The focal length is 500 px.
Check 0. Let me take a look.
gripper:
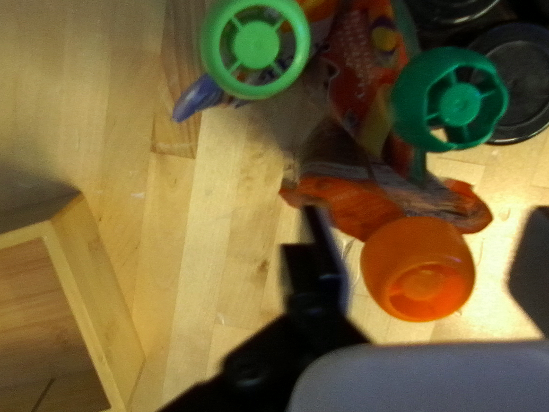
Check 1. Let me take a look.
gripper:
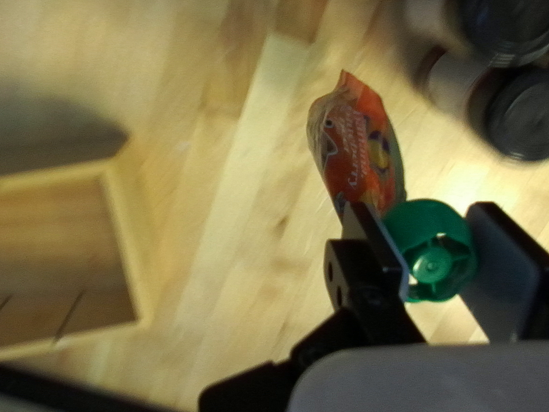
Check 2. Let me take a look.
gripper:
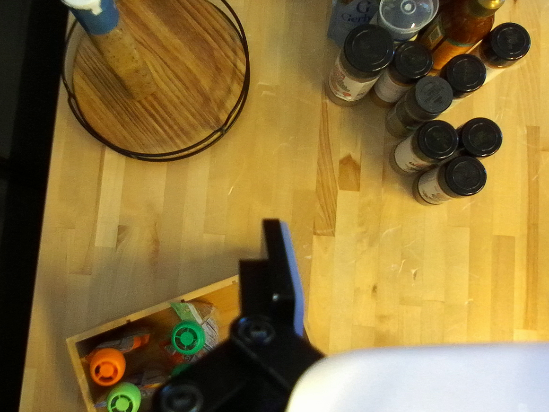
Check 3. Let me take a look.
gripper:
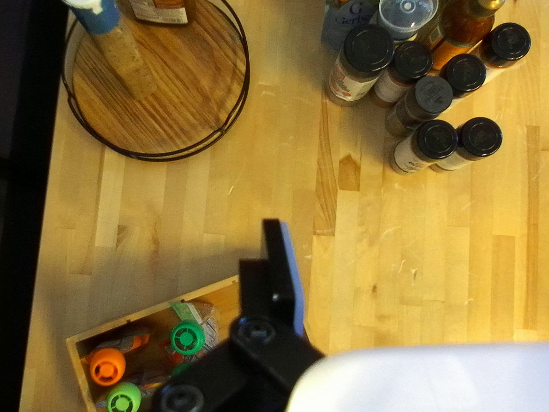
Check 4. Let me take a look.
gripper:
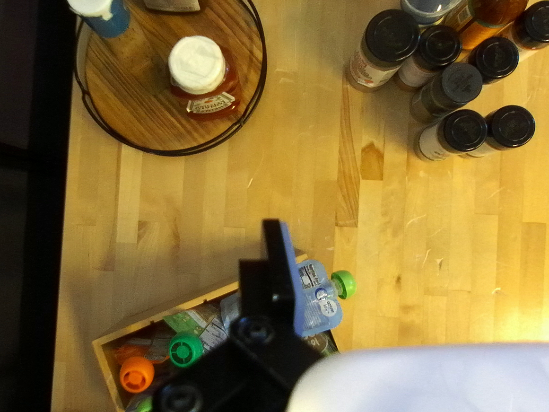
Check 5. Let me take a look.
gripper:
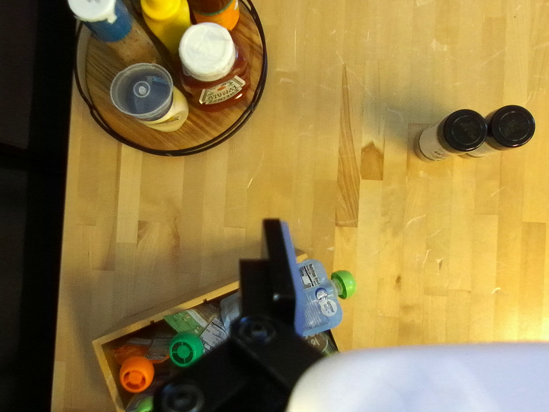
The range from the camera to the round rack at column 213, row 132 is 62 centimeters.
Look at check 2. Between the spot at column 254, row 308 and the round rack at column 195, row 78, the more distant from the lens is the round rack at column 195, row 78.
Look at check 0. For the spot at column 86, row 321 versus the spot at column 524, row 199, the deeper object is the spot at column 524, row 199.
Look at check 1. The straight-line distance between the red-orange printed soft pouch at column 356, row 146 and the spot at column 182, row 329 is 26 centimeters.
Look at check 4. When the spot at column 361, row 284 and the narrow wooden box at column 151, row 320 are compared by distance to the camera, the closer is the narrow wooden box at column 151, row 320.
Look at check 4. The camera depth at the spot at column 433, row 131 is 58 centimeters.
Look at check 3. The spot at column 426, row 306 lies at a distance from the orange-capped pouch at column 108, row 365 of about 40 centimeters.
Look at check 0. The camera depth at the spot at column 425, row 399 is 8 centimeters.
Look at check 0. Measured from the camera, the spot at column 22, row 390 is 32 centimeters away.
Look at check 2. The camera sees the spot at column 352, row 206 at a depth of 66 centimeters.
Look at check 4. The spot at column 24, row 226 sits 82 centimeters from the camera.
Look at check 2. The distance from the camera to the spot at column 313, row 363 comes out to 9 centimeters.
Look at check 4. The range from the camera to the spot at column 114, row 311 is 63 centimeters.
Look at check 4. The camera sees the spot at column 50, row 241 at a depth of 87 centimeters.
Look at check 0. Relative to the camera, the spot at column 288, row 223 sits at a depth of 31 centimeters.
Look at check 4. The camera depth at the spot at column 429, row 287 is 64 centimeters.
